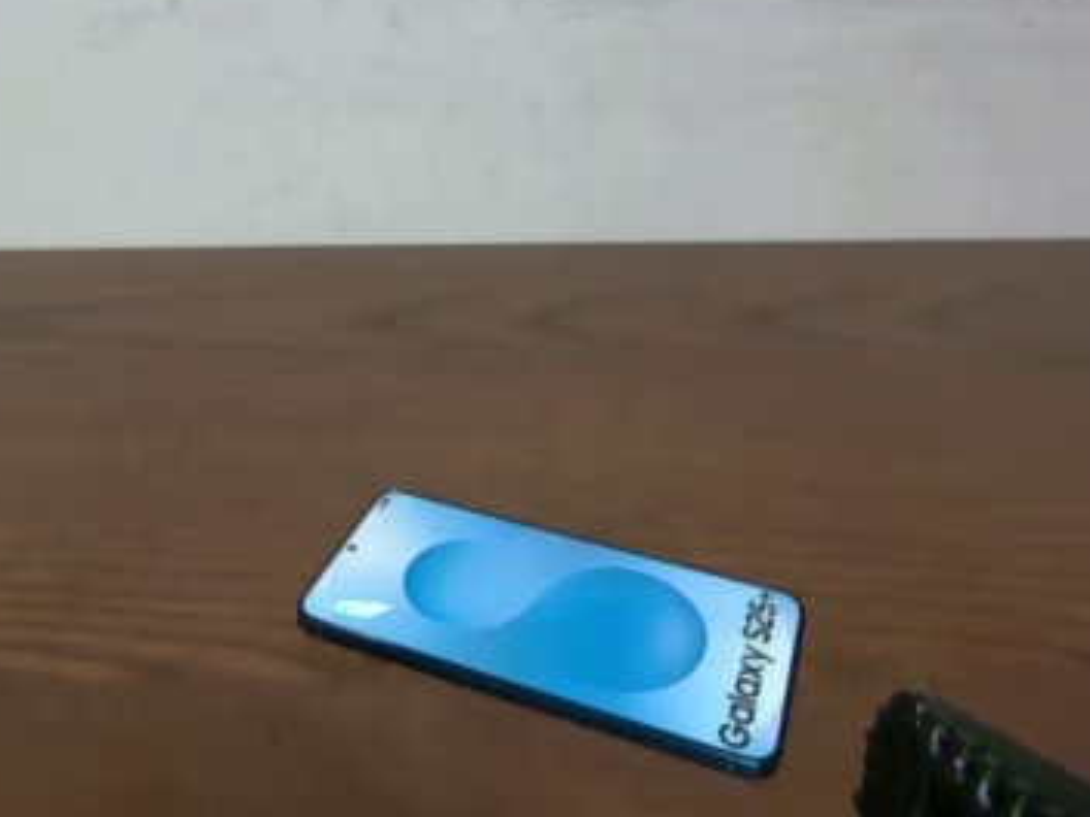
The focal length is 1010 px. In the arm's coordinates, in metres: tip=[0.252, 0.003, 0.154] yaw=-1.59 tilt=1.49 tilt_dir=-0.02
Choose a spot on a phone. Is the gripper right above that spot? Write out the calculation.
Phone: at (558, 626)
Where the gripper would land: below the picture
Offset right in the picture ≈ 0.048 m
Offset up in the picture ≈ 0.179 m
Picture right, in the arm's axes = (cos(yaw), sin(yaw)) = (cos(-1.59), sin(-1.59)) = (-0.019, -1.000)
Picture up, in the arm's axes = (-sin(yaw), cos(yaw)) = (1.000, -0.019)
Move = offset right · picture right + offset up · picture up = 0.048 · (-0.019, -1.000) + 0.179 · (1.000, -0.019) = (0.178, -0.051) m
New position = tip + move = (0.252, 0.003) + (0.178, -0.051) = (0.430, -0.048) m
Distance to move = √(0.178² + (-0.051)²) = 0.185 m
Lined up (within 0.02 m)? 0.185 ≥ 0.02, so no
